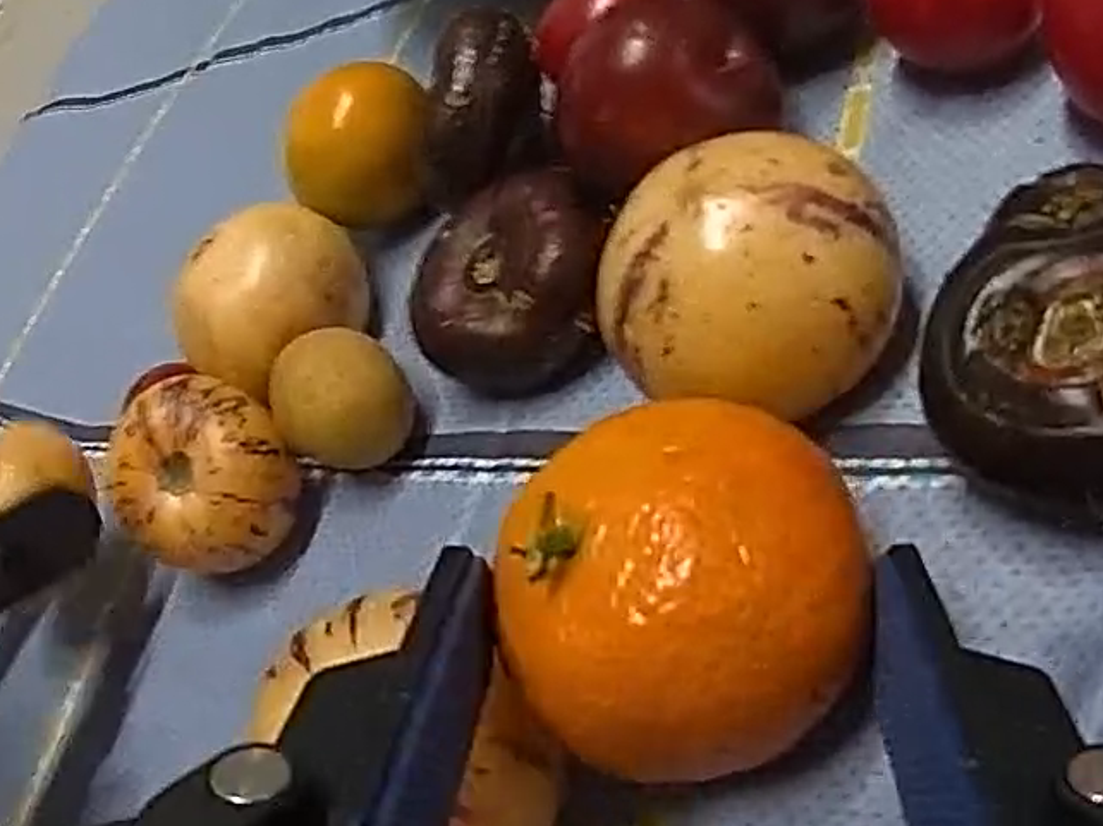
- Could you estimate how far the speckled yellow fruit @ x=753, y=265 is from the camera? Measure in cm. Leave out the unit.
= 13.8
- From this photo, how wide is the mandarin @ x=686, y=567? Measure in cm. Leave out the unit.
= 4.0
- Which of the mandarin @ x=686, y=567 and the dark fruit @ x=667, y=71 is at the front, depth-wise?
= mandarin
